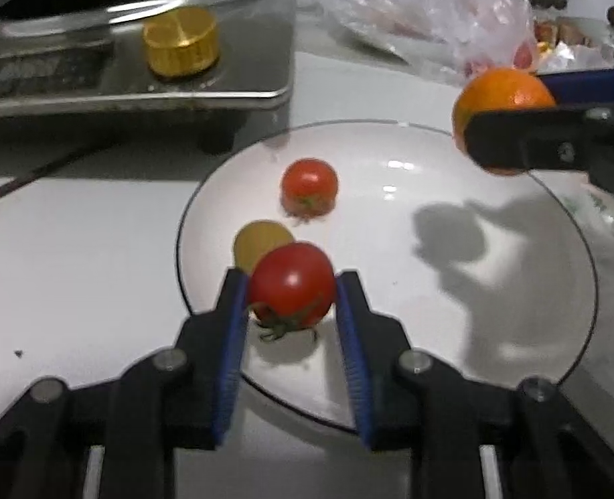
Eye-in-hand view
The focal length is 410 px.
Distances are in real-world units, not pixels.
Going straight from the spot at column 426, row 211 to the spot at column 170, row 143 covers 17.3 centimeters.
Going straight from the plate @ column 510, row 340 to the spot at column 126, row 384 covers 14.0 centimeters.
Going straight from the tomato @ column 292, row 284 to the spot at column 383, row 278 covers 7.4 centimeters.
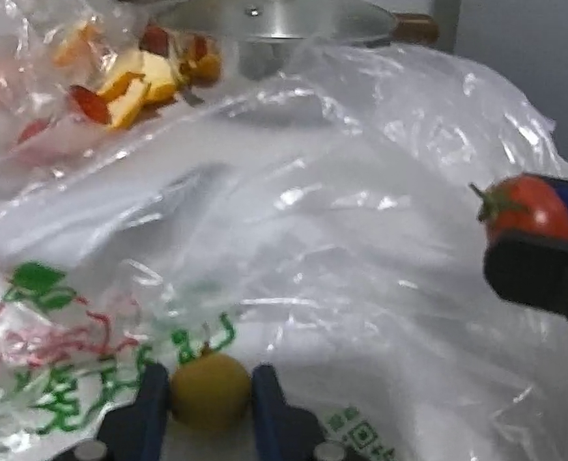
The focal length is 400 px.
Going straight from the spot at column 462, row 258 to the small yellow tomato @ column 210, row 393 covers 9.8 centimeters.
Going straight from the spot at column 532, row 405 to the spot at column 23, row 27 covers 30.3 centimeters.
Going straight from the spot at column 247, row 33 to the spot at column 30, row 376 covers 20.1 centimeters.
